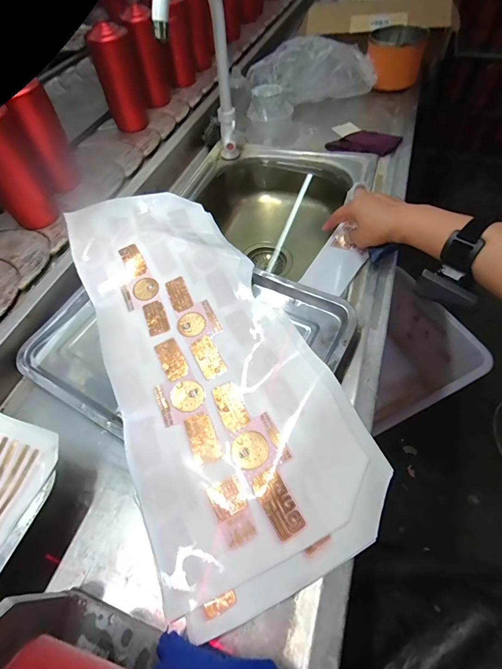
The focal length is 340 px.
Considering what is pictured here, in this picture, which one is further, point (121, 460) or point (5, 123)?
point (5, 123)

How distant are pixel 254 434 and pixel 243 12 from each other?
4.779 feet

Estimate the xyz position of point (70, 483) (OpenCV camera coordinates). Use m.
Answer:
(-0.201, 0.166, 0.378)

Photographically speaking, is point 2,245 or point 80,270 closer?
point 80,270

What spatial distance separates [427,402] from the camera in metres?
0.84

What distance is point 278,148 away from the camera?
75.0cm

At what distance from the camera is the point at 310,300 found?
0.47 meters

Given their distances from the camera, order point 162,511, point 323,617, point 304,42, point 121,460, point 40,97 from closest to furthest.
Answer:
1. point 323,617
2. point 162,511
3. point 121,460
4. point 40,97
5. point 304,42

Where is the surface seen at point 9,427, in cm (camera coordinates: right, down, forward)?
(-24.2, 9.3, 34.1)

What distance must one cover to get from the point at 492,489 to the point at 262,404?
4.050ft

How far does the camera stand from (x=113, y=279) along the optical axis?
52.6 centimetres

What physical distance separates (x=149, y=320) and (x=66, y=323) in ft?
0.41

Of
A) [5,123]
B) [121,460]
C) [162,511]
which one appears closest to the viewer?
[162,511]

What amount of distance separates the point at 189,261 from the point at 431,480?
0.96 meters

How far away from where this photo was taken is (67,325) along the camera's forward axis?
1.632ft

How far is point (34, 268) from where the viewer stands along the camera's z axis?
0.54 metres

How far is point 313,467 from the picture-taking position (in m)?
0.35

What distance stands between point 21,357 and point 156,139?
0.58m

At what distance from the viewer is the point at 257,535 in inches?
12.56

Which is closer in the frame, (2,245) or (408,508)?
(2,245)

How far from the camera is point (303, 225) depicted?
0.73 meters

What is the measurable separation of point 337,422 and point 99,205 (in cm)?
53.7

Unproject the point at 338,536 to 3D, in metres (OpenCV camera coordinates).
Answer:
(0.082, 0.190, 0.319)
